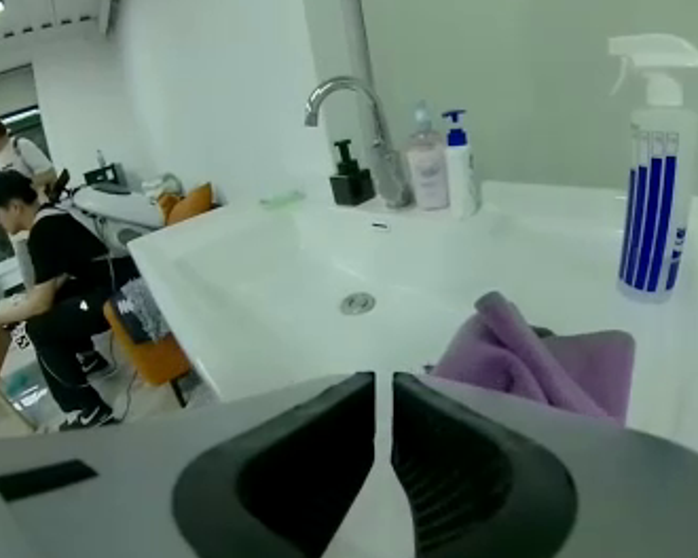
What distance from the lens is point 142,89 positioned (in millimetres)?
2179

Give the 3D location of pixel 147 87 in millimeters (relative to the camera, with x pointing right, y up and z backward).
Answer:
(-1646, 1421, -2044)

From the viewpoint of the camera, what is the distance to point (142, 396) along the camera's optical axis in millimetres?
1394

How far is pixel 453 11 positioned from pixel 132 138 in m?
4.123

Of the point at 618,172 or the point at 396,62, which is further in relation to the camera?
the point at 396,62

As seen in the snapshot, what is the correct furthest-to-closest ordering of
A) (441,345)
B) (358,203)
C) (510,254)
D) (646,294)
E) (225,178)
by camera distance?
1. (225,178)
2. (358,203)
3. (441,345)
4. (510,254)
5. (646,294)

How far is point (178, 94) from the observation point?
150.2 centimetres

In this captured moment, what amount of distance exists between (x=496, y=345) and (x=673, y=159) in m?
0.213

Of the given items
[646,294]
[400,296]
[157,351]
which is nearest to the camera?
[646,294]

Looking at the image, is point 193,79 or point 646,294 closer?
point 646,294

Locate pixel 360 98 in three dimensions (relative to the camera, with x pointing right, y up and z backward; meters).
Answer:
(0.023, 0.497, -0.789)

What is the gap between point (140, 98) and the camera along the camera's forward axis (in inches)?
91.69

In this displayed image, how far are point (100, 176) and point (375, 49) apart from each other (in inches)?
147.14

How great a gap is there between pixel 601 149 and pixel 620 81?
14.63 inches

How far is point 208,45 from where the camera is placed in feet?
3.403

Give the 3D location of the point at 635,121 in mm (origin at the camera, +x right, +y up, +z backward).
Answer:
(244, 126, -186)

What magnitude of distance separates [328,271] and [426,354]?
1.096 ft

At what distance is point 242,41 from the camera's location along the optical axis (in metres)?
0.856

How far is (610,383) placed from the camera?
0.522 feet

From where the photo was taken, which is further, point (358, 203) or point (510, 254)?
point (358, 203)

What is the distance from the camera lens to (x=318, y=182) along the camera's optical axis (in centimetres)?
87.3

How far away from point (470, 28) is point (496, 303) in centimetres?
65.6

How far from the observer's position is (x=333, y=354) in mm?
507
